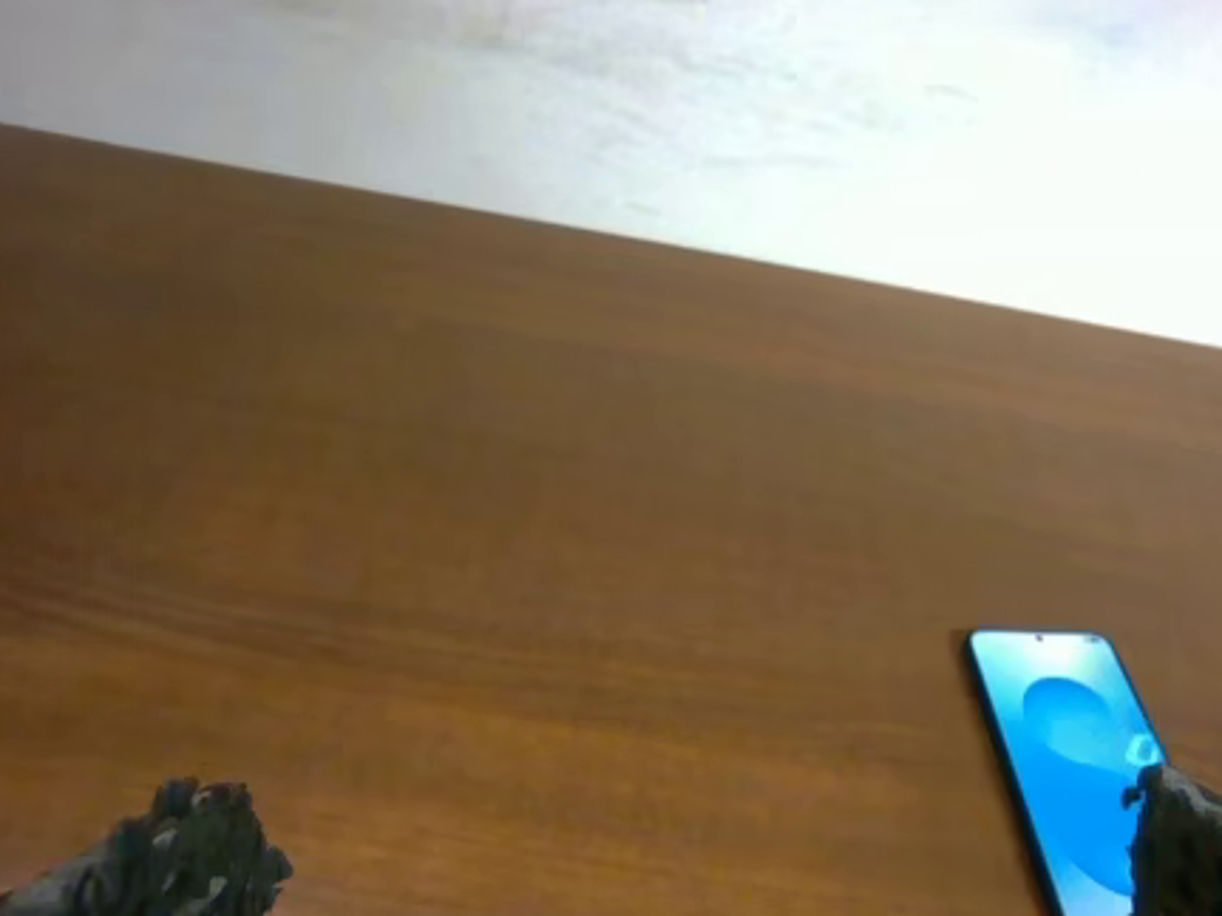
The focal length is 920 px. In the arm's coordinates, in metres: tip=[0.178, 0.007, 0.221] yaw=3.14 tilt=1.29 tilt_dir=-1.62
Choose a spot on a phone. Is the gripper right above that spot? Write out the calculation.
Phone: pixel (1067, 718)
Where the gripper would land: below the image
Gap right in the image: about 0.203 m
Gap up in the image: about 0.193 m
Image right, in the arm's axes = (cos(yaw), sin(yaw)) = (cos(3.14), sin(3.14)) = (-1.000, 0.002)
Image up, in the arm's axes = (-sin(yaw), cos(yaw)) = (-0.002, -1.000)
Move = gap right * image right + gap up * image up = 0.203 * (-1.000, 0.002) + 0.193 * (-0.002, -1.000) = (-0.203, -0.193) m
Target = tip + move = (0.178, 0.007) + (-0.203, -0.193) = (-0.025, -0.186) m
Length of the move = sqrt((-0.203)^2 + (-0.193)^2) = 0.280 m
Lined up (within 0.02 m)? 0.280 >= 0.02, so no
